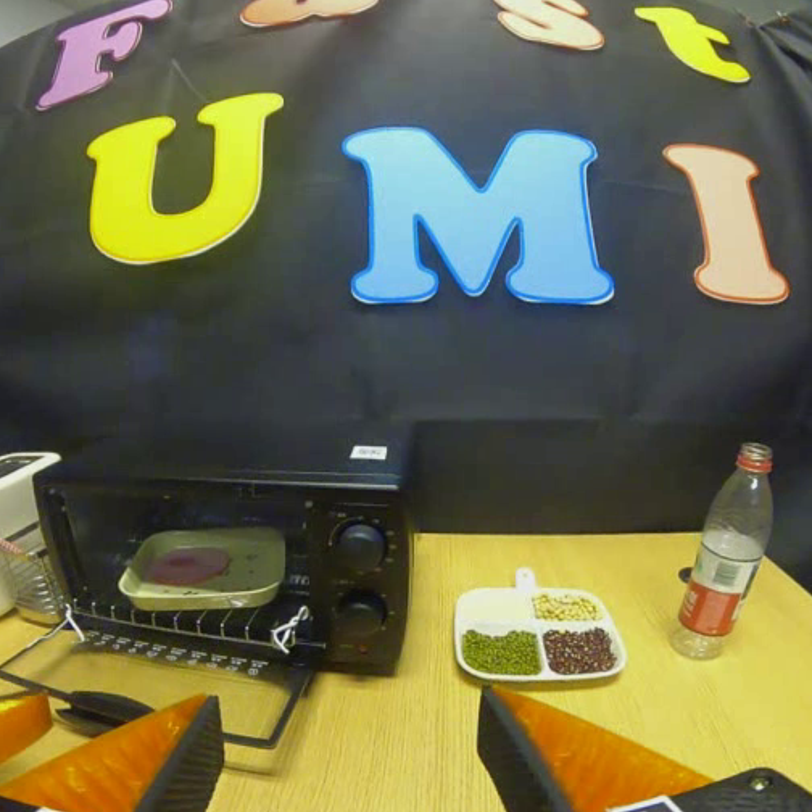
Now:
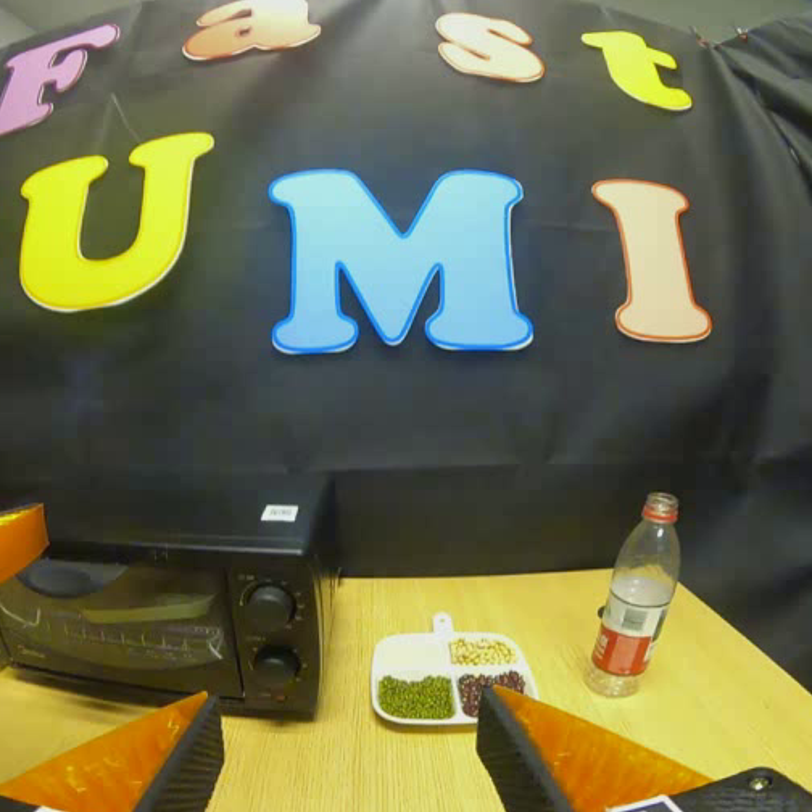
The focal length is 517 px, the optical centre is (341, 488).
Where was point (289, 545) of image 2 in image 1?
[382, 480]
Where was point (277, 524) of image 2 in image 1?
[368, 462]
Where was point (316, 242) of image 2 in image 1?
[393, 195]
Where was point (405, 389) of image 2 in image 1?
[486, 340]
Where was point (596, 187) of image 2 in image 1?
[668, 151]
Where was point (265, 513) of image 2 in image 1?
[353, 452]
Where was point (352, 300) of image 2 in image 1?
[431, 252]
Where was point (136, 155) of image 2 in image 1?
[204, 115]
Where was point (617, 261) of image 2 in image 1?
[693, 222]
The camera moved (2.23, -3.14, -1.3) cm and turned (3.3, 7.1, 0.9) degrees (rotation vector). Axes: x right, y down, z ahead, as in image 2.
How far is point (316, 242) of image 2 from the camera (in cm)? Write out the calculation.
In image 1: (393, 195)
Lens distortion: too large to triangulate
Depth ≈ 60.0 cm
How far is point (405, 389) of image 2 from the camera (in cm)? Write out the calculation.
In image 1: (486, 340)
Lens distortion: too large to triangulate
Depth ≈ 63.5 cm
